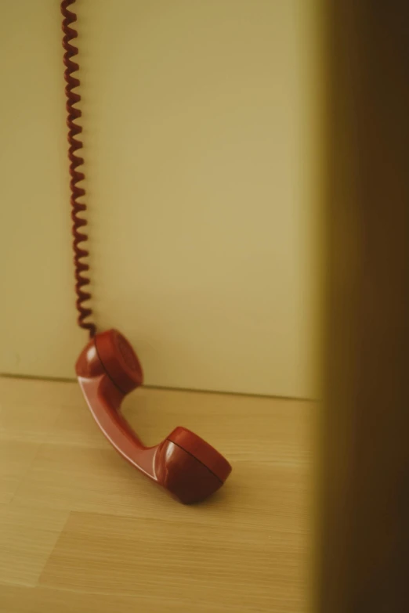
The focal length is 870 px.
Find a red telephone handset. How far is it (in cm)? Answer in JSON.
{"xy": [157, 461], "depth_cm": 87.5}
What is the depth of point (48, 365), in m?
1.073
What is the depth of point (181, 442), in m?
0.854
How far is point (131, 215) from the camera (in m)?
0.972
